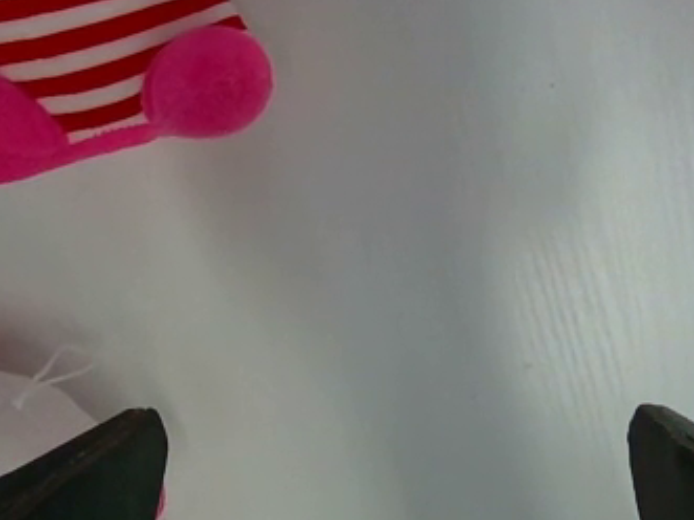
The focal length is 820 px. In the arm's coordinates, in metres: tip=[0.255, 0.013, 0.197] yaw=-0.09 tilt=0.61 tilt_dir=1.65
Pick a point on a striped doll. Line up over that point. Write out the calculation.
Striped doll: at (114, 40)
Where the gripper would land: (451, 251)
Error right in the image ≈ -0.102 m
Error up in the image ≈ 0.076 m
Image right, in the arm's axes = (cos(yaw), sin(yaw)) = (cos(-0.09), sin(-0.09)) = (0.996, -0.090)
Image up, in the arm's axes = (-sin(yaw), cos(yaw)) = (0.090, 0.996)
Move = error right * image right + error up * image up = -0.102 * (0.996, -0.090) + 0.076 * (0.090, 0.996) = (-0.095, 0.085) m
Goal = tip + move = (0.255, 0.013) + (-0.095, 0.085) = (0.160, 0.098) m
Distance to move = sqrt((-0.095)^2 + 0.085^2) = 0.127 m
Lined up already (within 0.02 m)? 0.127 >= 0.02, so no
